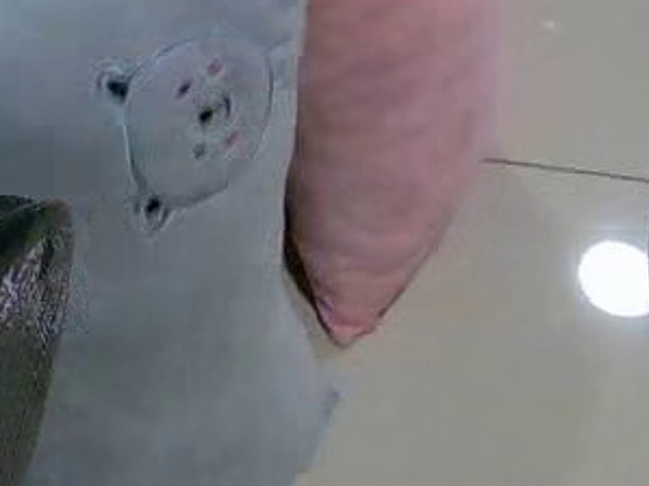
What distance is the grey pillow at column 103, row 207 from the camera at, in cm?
31.6 centimeters
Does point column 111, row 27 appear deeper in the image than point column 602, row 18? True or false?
false
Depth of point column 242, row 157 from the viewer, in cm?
36.4 centimeters
